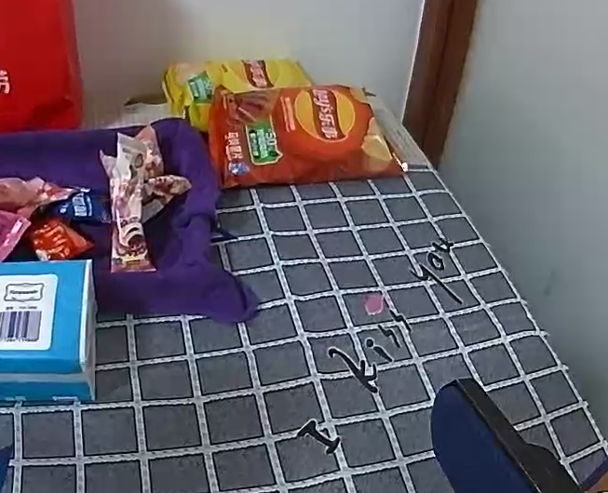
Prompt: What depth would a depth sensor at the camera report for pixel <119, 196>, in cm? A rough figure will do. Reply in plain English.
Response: The z-distance from the camera to pixel <119, 196> is 45 centimetres.

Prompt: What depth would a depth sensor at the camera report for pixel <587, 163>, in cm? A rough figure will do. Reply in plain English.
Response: The z-distance from the camera to pixel <587, 163> is 55 centimetres.

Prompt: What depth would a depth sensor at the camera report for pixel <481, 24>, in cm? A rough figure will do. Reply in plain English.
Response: The z-distance from the camera to pixel <481, 24> is 68 centimetres.

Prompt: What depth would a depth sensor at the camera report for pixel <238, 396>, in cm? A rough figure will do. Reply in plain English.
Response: The z-distance from the camera to pixel <238, 396> is 39 centimetres.

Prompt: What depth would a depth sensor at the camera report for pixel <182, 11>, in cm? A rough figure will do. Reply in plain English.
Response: The z-distance from the camera to pixel <182, 11> is 63 centimetres.

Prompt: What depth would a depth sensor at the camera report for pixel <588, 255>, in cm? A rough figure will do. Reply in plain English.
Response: The z-distance from the camera to pixel <588, 255> is 57 centimetres.

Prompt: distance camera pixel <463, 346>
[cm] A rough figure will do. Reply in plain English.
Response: The estimated depth of pixel <463, 346> from the camera is 45 centimetres.

